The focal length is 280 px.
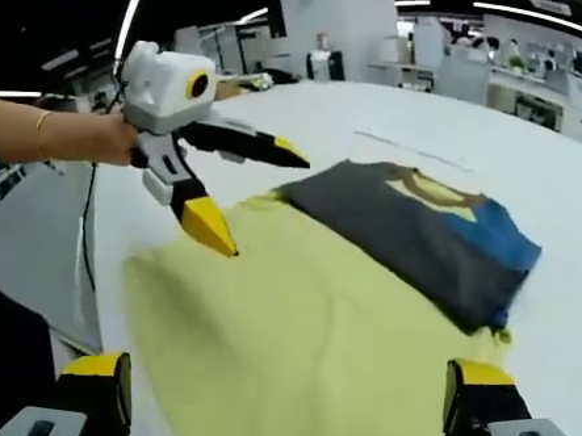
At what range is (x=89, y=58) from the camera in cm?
378.9

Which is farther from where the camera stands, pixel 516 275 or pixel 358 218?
pixel 358 218

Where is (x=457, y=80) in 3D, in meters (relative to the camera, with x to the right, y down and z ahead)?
(1.136, -0.948, 1.488)

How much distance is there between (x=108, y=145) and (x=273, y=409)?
0.899 feet

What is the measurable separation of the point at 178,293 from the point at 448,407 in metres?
0.260

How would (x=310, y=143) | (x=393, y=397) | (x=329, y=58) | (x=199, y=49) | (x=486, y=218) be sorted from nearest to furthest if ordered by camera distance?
1. (x=393, y=397)
2. (x=486, y=218)
3. (x=310, y=143)
4. (x=329, y=58)
5. (x=199, y=49)

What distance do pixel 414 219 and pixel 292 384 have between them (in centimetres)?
22.6

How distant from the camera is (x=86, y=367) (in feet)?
0.234

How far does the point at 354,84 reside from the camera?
3.935 feet

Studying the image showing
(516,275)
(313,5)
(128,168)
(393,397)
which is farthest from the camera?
(313,5)

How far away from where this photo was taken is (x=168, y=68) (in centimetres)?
18.6

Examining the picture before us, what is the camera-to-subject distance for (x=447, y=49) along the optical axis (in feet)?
5.928

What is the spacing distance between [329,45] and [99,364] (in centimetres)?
318.1

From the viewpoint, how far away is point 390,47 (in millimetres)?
2167

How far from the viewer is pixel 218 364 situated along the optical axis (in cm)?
19.4

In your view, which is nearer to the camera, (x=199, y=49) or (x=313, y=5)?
(x=313, y=5)

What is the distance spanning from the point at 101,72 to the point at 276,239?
6.109 metres

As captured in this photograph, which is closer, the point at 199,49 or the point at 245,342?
the point at 245,342

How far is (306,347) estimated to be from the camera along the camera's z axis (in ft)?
0.657

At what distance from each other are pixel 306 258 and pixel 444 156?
13.95 inches

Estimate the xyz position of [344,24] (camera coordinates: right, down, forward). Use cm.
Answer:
(55.3, -196.2, 228.7)

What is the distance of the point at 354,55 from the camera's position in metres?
2.494

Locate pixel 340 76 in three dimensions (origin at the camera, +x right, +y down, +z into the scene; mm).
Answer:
(532, -1495, 2651)
